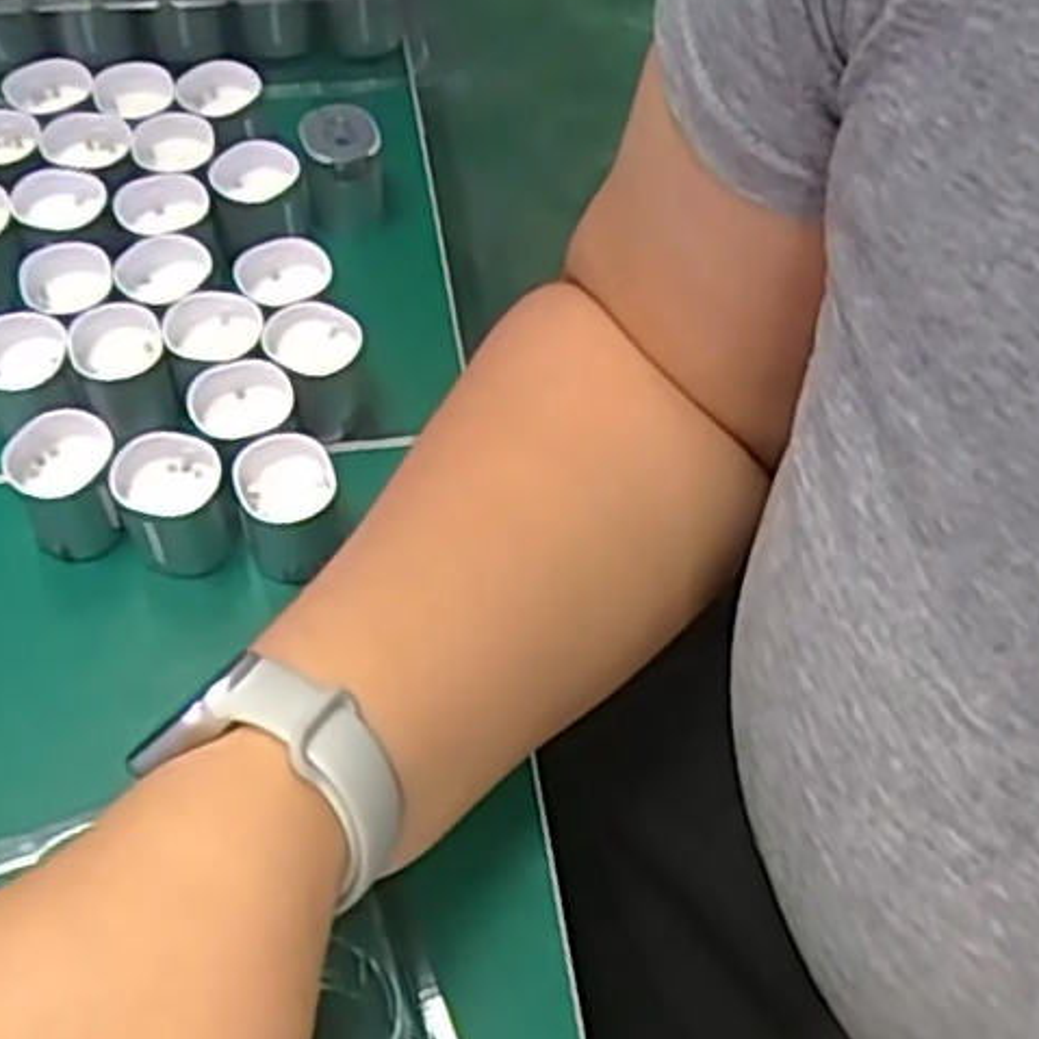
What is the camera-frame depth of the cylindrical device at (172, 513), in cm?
37.2
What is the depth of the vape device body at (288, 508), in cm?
37.3
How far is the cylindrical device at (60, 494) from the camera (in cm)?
37.2
